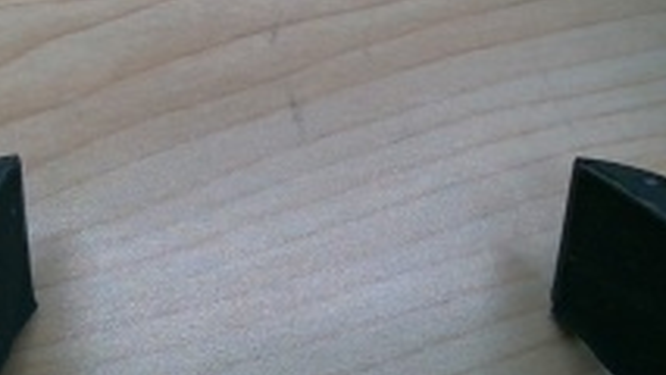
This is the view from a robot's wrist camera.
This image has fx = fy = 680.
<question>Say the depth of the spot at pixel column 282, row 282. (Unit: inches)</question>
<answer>~4.2 in</answer>
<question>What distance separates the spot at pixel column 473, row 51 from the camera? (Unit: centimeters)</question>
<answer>~13.0 cm</answer>
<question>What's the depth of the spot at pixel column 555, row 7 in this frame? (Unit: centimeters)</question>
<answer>~13.7 cm</answer>
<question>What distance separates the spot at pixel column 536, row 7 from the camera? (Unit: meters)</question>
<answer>~0.136 m</answer>
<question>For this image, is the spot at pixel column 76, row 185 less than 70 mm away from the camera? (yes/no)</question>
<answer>no</answer>
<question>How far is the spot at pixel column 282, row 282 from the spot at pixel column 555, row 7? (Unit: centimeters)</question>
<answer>~7.7 cm</answer>
